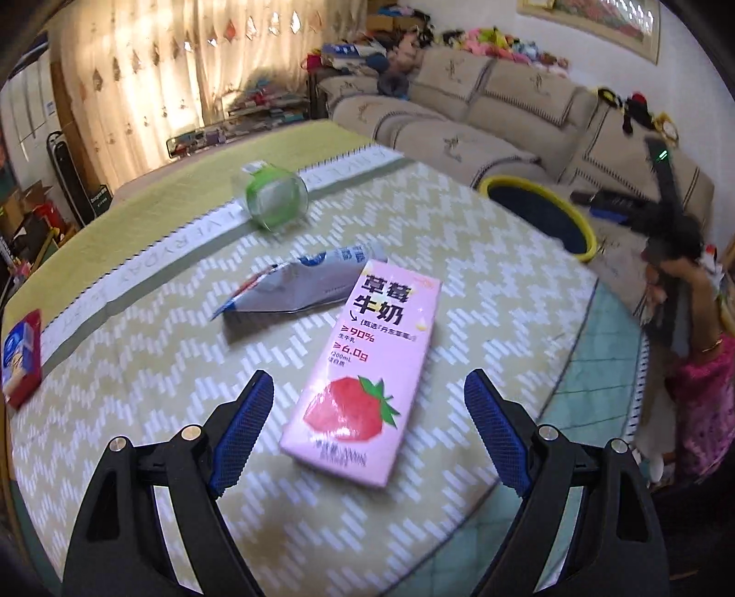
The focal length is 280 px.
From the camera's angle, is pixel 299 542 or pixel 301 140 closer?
pixel 299 542

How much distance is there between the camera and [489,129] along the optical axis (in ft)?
4.301

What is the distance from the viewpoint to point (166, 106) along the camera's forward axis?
1514 millimetres

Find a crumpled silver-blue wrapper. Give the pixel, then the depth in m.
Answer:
(298, 289), 0.180 m

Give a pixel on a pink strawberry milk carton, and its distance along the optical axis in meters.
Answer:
(367,367), 0.128 meters

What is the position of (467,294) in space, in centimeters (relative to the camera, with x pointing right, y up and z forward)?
(7.9, 0.7, 20.8)

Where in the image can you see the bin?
(537, 183)

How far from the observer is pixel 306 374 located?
163 mm

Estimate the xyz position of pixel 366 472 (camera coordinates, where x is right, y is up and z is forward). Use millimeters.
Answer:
(0, -69, 100)

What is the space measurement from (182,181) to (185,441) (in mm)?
340

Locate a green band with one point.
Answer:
[273, 195]

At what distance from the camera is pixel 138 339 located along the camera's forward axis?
16.4cm

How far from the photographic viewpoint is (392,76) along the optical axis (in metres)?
1.607

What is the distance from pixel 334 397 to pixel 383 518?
73 millimetres

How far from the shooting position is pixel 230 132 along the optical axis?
5.892 ft

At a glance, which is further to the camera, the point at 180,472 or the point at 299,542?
the point at 299,542

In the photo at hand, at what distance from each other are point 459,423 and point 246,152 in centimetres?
39.0

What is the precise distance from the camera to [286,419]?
14.5 cm

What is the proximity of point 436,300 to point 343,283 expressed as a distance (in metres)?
0.065

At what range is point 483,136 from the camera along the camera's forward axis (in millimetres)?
1157
